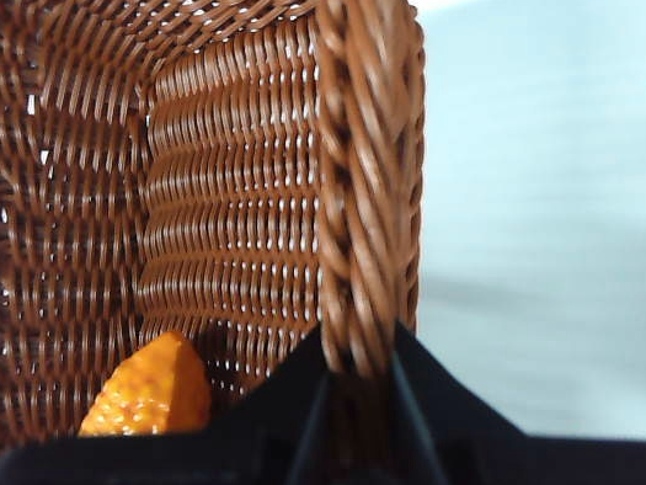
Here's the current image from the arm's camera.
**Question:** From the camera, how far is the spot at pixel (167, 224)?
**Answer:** 250 mm

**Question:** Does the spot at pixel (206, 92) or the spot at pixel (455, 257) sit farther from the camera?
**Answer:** the spot at pixel (455, 257)

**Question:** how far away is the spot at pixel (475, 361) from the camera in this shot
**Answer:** 275 mm

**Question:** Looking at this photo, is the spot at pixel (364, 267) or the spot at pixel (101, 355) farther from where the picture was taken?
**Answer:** the spot at pixel (101, 355)

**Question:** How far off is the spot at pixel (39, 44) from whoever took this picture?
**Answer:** 236 mm

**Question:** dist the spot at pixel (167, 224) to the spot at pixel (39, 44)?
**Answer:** 90 mm

